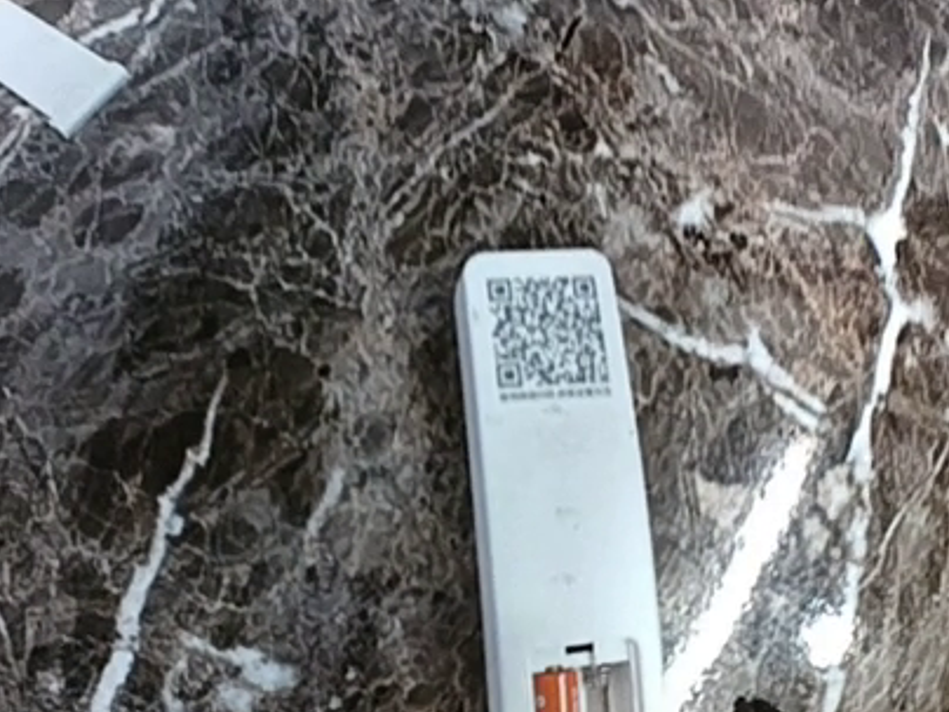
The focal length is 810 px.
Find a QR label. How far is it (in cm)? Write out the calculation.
Pixel: (548, 320)
Edge pixels: (544, 277), (551, 395)
Span in pixels = √((551 − 544)² + (395 − 277)²) = 118 px
Physical span ≈ 2.7 cm
Distance from the camera = focal length × physical span ÷ span in pixels = 810 × 2.7 ÷ 118 = 18.5 cm
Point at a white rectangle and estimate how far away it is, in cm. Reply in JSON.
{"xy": [31, 57], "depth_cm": 21.8}
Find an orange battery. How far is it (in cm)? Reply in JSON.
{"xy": [560, 687], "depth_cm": 15.1}
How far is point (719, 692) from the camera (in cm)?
16.8
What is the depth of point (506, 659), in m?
0.152
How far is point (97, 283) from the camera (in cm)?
19.9
